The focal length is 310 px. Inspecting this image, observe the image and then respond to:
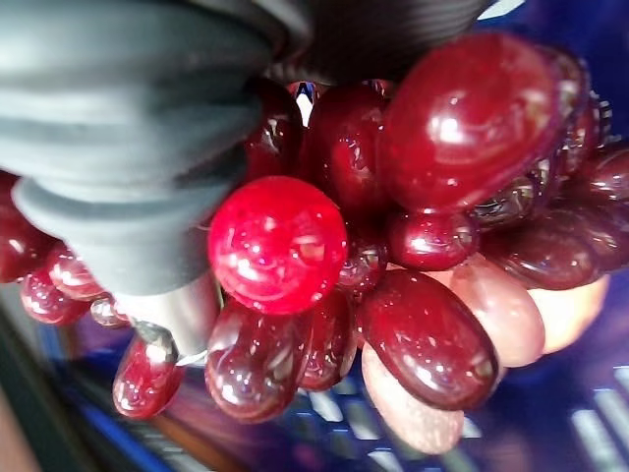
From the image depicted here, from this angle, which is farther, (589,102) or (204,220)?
(589,102)

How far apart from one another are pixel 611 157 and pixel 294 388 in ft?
0.355

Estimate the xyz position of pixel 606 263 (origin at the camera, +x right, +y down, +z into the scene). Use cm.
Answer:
(8.6, 0.4, 8.6)

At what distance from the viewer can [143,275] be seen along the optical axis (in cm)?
6.5

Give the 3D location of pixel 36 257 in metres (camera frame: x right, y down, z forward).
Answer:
(-0.074, 0.002, 0.088)

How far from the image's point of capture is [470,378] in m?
0.071

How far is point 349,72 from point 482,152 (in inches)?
1.51

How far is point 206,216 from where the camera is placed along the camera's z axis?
2.45 inches

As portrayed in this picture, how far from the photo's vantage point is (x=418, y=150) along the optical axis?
65 millimetres

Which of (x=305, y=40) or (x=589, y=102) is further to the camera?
(x=589, y=102)

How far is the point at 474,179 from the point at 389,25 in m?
0.037

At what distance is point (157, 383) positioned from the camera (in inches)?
3.26

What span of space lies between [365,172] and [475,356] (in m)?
0.050

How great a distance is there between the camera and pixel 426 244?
75 millimetres

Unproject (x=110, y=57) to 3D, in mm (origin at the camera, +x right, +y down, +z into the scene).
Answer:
(-26, -26, 42)

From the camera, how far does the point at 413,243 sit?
0.075 meters

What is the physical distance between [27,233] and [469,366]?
0.390 ft

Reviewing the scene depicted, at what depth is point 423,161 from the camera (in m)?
0.065

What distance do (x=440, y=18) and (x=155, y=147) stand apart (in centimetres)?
6.4

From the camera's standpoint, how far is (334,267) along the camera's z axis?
62 mm
